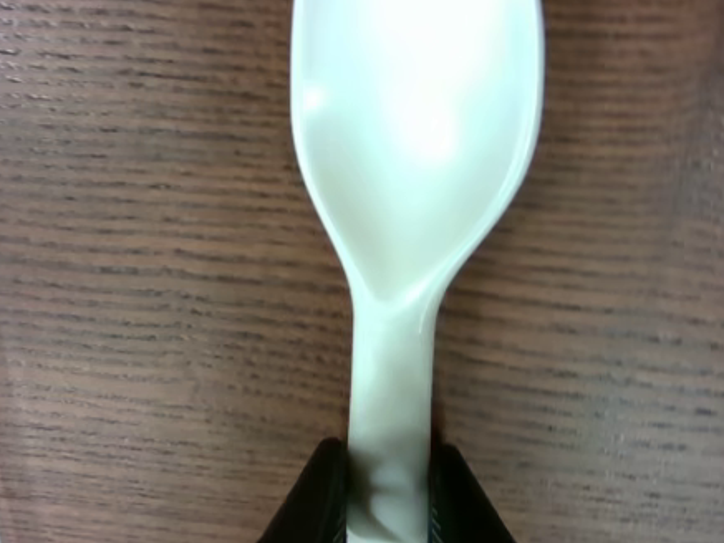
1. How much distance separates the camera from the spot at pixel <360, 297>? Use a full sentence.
From the viewpoint of this photo, the spot at pixel <360, 297> is 85 millimetres away.
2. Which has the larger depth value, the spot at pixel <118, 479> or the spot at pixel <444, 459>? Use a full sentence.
Of the pair the spot at pixel <118, 479> and the spot at pixel <444, 459>, the one farther out is the spot at pixel <118, 479>.
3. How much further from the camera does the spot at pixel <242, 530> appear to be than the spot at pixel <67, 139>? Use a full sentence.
The distance from the camera to the spot at pixel <242, 530> exceeds that to the spot at pixel <67, 139> by 25 millimetres.
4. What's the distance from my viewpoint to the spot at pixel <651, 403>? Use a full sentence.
Measured from the camera, the spot at pixel <651, 403> is 91 millimetres away.
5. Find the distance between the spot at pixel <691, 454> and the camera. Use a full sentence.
The camera sees the spot at pixel <691, 454> at a depth of 94 millimetres.
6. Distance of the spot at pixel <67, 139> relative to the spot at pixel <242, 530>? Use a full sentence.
The direct distance between the spot at pixel <242, 530> and the spot at pixel <67, 139> works out to 80 millimetres.
